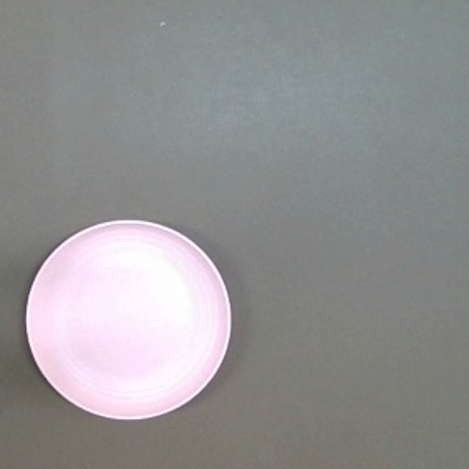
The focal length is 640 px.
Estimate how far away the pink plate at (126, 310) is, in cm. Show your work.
Actual size: about 19.6 cm
Edges: (27, 319), (229, 319)
Size in the image = 229 - 27 = 202 px
Distance from the camera = focal length * actual size / size in the image = 640 * 19.6 / 202 = 62.1 cm
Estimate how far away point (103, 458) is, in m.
0.665
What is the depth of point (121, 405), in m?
0.638
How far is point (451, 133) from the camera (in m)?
0.616
